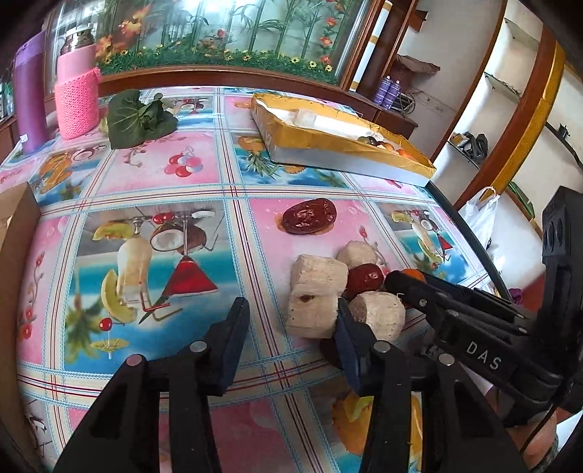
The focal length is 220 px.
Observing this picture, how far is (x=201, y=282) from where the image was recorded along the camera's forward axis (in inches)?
5.11

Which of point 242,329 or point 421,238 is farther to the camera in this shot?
point 421,238

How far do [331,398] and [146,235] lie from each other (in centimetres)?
16.2

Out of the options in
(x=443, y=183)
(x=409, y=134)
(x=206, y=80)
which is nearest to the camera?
(x=206, y=80)

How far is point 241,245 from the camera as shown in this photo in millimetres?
157

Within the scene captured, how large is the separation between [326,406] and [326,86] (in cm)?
139.1

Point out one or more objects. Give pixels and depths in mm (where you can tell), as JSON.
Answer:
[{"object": "leafy vegetable", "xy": [140, 122], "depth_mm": 202}, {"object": "yellow-rimmed tray", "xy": [339, 140], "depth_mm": 225}, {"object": "large flat dark red fruit", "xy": [309, 215], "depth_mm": 167}, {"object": "purple bottle", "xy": [28, 96]}, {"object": "pink-sleeved bottle", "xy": [76, 96]}]

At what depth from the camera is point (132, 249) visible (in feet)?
0.417

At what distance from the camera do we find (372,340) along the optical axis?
8.0cm

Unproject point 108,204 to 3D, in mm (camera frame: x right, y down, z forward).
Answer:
(-154, -34, 142)

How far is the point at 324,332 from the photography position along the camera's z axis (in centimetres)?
10.8

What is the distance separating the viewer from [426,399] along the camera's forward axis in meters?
0.053

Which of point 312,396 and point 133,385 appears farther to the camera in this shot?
point 312,396

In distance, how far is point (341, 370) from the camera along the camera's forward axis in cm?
11.7

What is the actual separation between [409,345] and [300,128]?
222mm

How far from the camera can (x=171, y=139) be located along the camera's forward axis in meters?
0.226

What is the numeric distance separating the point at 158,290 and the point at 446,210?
413 mm

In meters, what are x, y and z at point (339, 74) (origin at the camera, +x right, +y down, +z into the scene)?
(0.299, -1.040, 1.050)
